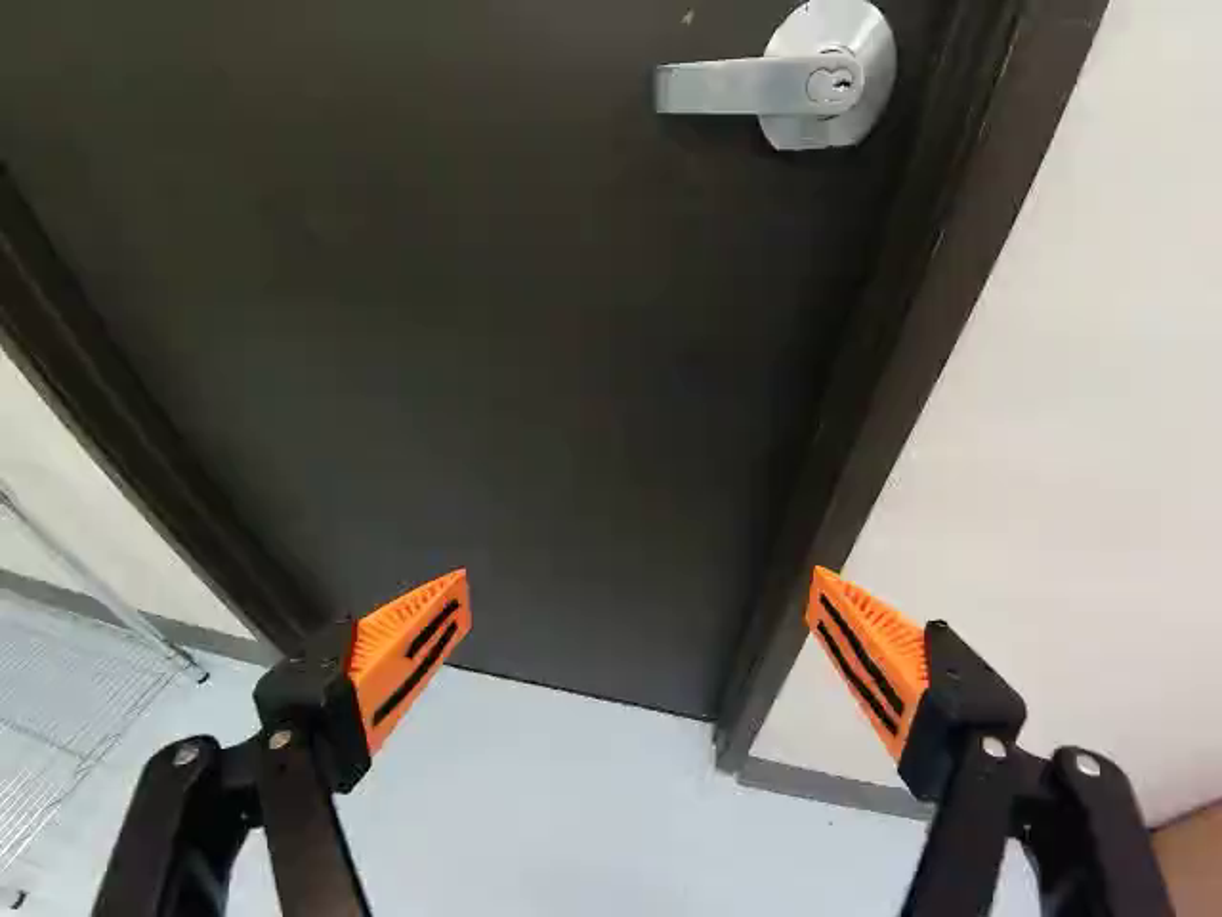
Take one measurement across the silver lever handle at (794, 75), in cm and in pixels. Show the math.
Actual span ≈ 15.4 cm
Edges: (655, 75), (894, 75)
Span in pixels = 894 - 655 = 239 px
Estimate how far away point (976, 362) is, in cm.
40.6
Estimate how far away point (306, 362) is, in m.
0.572
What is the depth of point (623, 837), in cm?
87.0
